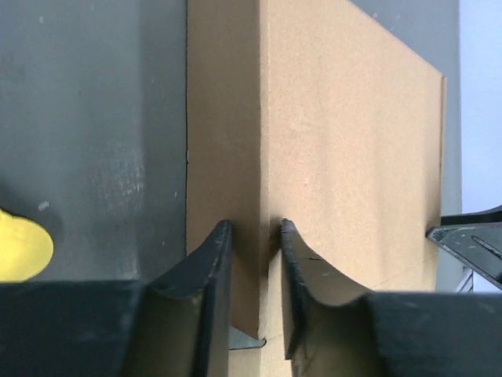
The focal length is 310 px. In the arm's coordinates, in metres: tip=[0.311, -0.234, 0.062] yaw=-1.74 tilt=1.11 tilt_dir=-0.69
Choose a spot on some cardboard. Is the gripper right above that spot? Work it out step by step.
Cardboard: at (316, 113)
Spot straight below the gripper: (256, 228)
Offset right in the picture ≈ 0.033 m
Offset up in the picture ≈ 0.060 m
Picture right, in the arm's axes = (cos(yaw), sin(yaw)) = (cos(-1.74), sin(-1.74)) = (-0.168, -0.986)
Picture up, in the arm's axes = (-sin(yaw), cos(yaw)) = (0.986, -0.168)
Move = offset right × picture right + offset up × picture up = 0.033 × (-0.168, -0.986) + 0.060 × (0.986, -0.168) = (0.054, -0.043) m
Target = tip + move = (0.311, -0.234) + (0.054, -0.043) = (0.365, -0.277) m
Length of the move = √(0.054² + (-0.043)²) = 0.069 m
Lined up (within 0.02 m)? 0.069 ≥ 0.02, so no
